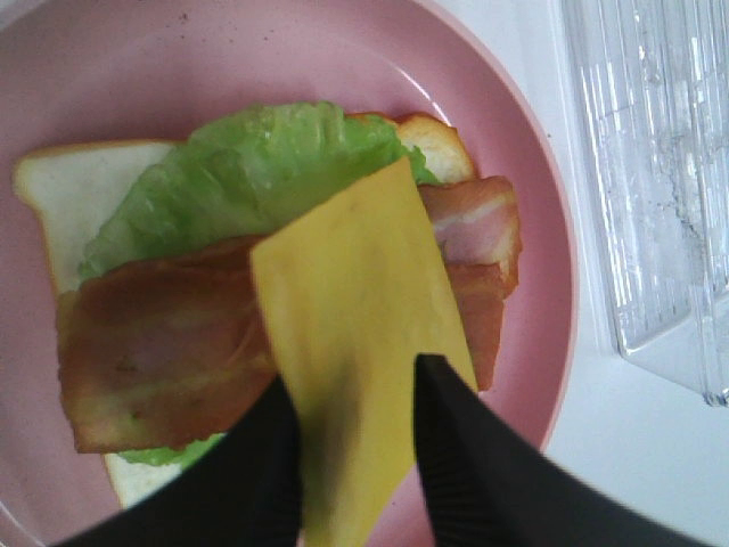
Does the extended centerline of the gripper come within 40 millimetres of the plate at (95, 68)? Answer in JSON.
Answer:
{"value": false}
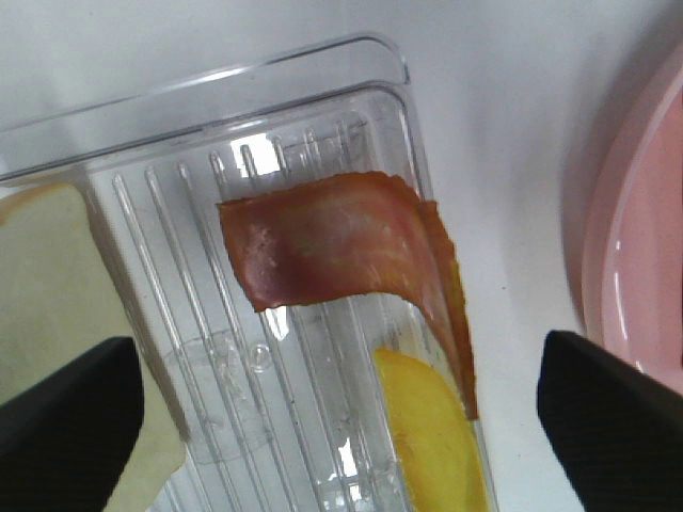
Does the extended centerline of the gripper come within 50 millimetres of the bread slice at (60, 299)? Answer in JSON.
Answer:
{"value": false}
